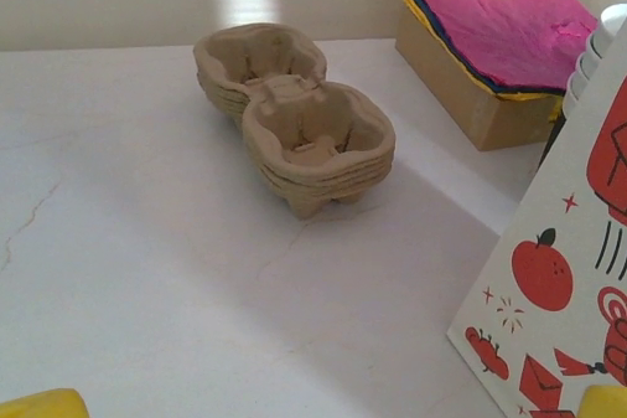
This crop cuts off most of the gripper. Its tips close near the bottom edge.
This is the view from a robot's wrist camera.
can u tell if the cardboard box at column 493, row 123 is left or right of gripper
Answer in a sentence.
In this image, the cardboard box at column 493, row 123 sits on the gripper's right.
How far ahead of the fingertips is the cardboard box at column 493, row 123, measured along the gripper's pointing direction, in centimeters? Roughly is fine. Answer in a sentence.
The approach-axis offset between the TCP and the cardboard box at column 493, row 123 is 38 cm.
